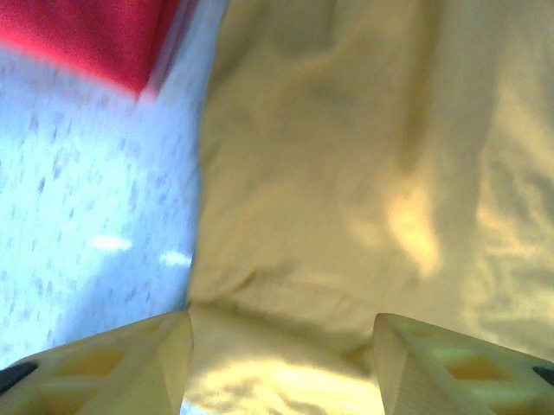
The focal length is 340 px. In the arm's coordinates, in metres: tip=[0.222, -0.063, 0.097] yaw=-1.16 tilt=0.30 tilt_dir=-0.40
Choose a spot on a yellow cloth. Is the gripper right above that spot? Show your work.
Yellow cloth: pixel (376, 142)
Where the gripper would land: (246, 228)
Offset right in the picture ≈ 0.069 m
Offset up in the picture ≈ 0.043 m
Picture right, in the arm's axes = (cos(yaw), sin(yaw)) = (cos(-1.16), sin(-1.16)) = (0.399, -0.917)
Picture up, in the arm's axes = (-sin(yaw), cos(yaw)) = (0.917, 0.399)
Move = offset right × picture right + offset up × picture up = 0.069 × (0.399, -0.917) + 0.043 × (0.917, 0.399) = (0.067, -0.046) m
Target = tip + move = (0.222, -0.063) + (0.067, -0.046) = (0.289, -0.109) m
Length of the move = √(0.067² + (-0.046)²) = 0.081 m
Lined up (within 0.02 m)? 0.081 ≥ 0.02, so no
